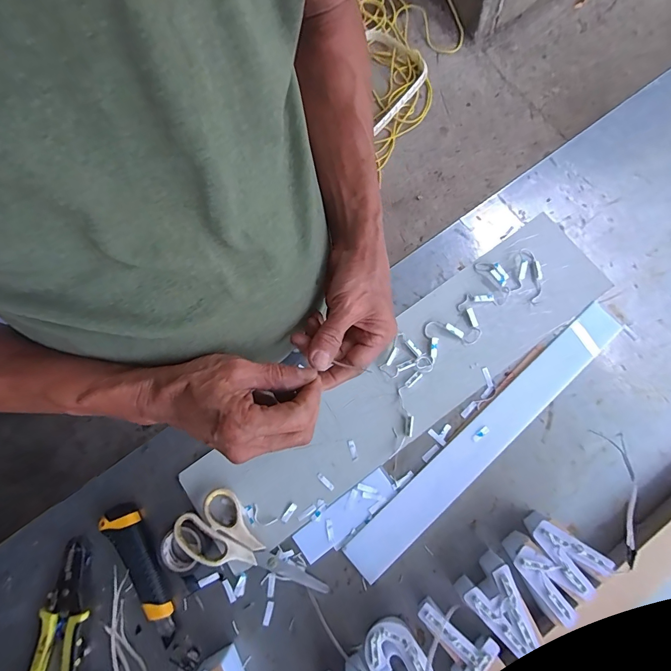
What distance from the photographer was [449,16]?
4.940 feet

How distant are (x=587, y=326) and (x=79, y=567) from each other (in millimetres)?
706

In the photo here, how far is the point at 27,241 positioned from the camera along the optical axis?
7.91 inches

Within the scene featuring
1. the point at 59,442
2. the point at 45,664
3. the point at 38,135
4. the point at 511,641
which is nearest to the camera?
the point at 38,135

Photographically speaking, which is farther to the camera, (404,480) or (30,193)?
(404,480)

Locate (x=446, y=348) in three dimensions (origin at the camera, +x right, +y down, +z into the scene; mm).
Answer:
(146, 17, 501)

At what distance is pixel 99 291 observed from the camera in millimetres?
256

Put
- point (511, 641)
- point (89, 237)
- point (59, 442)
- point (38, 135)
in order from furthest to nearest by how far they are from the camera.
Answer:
1. point (59, 442)
2. point (511, 641)
3. point (89, 237)
4. point (38, 135)

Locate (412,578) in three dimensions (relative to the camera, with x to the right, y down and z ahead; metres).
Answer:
(0.091, 0.287, 0.451)

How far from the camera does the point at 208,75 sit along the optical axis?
18.9 cm

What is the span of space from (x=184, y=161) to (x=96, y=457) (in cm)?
128.2

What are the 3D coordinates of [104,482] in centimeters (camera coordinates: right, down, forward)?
(-29.3, 18.6, 48.2)

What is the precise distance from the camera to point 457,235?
1.795 feet

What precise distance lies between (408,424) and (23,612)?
1.653 feet

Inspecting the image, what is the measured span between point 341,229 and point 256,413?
186 millimetres

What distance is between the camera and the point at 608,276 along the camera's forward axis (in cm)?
52.0

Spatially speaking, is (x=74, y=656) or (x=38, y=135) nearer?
(x=38, y=135)

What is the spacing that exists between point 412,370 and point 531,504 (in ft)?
0.700

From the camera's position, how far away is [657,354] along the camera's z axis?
498mm

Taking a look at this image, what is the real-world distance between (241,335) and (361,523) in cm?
29.5

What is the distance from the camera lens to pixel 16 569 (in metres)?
0.461

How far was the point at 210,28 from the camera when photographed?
7.09 inches
